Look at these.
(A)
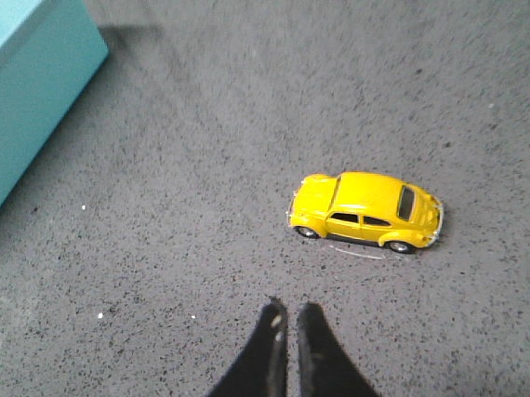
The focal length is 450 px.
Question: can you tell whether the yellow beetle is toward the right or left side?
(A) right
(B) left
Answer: (A)

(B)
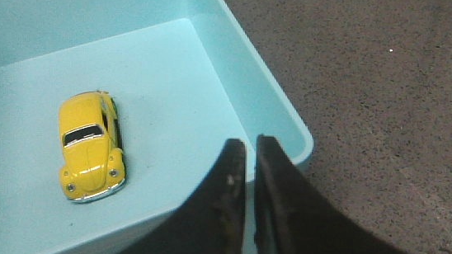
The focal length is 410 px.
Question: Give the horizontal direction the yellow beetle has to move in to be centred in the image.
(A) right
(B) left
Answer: (A)

